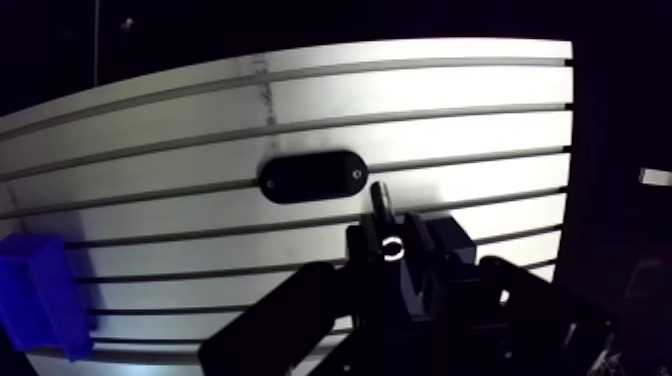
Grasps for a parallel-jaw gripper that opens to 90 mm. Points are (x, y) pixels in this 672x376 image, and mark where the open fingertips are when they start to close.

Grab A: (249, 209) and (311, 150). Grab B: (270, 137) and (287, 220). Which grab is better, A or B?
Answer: B

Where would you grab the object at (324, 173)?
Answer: [[309, 143], [317, 210]]

